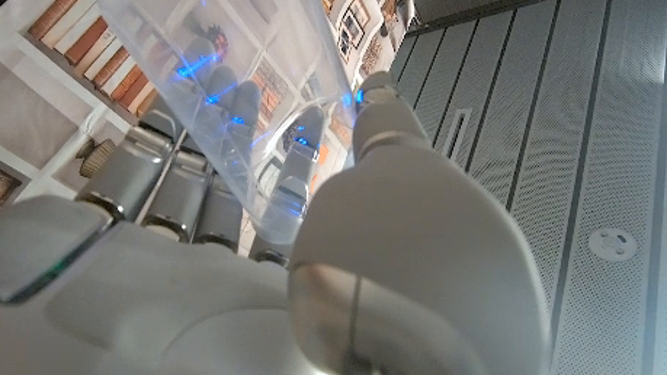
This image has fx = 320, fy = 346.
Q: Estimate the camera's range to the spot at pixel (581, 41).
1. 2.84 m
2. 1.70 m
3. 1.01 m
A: 2.
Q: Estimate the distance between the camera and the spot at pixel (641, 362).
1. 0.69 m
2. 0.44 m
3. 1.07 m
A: 3.
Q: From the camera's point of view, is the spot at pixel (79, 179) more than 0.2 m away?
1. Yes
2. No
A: 1.
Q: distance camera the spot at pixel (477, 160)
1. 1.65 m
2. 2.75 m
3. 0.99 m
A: 1.
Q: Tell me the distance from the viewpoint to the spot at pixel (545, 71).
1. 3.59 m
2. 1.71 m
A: 2.
